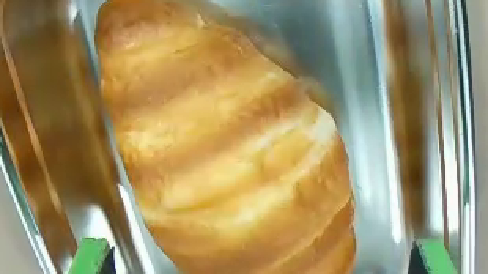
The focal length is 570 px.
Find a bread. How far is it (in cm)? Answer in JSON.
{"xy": [235, 159], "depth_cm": 15.8}
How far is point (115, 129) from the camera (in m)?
0.166
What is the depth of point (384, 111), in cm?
19.8
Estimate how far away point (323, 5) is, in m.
0.185
